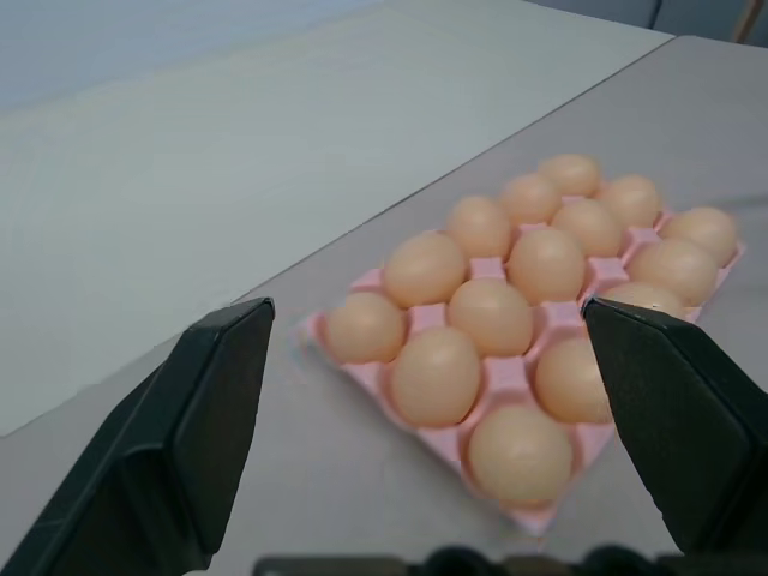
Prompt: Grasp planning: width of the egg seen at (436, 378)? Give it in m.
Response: It measures about 0.037 m.

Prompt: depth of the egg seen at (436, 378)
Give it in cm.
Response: Roughly 18.7 cm from the viewpoint.

